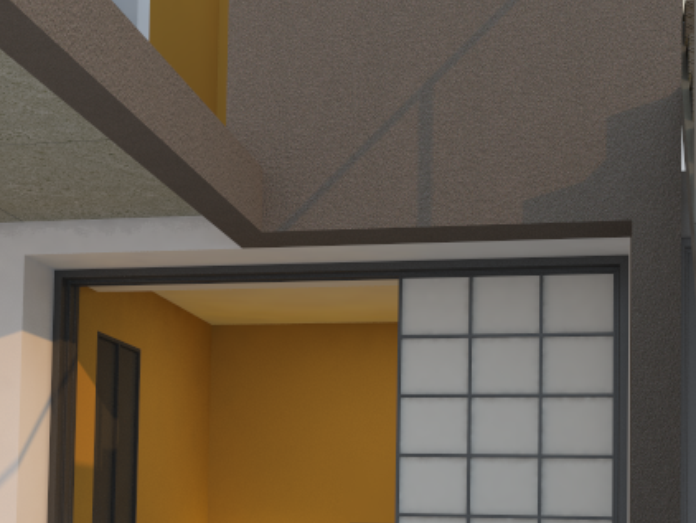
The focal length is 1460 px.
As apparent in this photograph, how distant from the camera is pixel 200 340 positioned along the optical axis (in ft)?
30.0

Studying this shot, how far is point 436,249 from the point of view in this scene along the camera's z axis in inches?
243

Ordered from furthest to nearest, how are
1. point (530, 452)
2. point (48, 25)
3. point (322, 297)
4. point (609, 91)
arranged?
point (322, 297), point (530, 452), point (609, 91), point (48, 25)

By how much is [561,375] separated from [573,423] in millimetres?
211

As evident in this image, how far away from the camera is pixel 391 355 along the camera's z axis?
9188mm

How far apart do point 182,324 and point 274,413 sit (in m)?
0.94

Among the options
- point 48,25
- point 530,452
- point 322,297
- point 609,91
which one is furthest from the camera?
point 322,297

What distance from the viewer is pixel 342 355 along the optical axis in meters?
9.24

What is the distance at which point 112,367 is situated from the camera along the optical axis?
7.51 m

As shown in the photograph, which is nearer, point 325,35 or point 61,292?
point 325,35

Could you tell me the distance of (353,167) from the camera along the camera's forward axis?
5821 mm

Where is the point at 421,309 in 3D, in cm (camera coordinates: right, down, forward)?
(32, 21, 647)

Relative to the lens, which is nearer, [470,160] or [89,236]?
[470,160]

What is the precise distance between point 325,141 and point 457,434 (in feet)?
4.67

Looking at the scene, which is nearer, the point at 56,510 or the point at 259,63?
the point at 259,63

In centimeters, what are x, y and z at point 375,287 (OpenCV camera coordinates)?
(15, 15, 801)

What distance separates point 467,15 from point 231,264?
152 cm

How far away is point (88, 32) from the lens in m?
3.89

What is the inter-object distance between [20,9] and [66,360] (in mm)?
3443

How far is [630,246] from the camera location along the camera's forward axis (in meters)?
5.82

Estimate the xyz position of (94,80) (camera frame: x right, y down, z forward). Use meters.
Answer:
(-0.68, -0.48, 3.94)

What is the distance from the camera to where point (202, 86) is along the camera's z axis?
30.6ft

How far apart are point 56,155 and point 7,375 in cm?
137
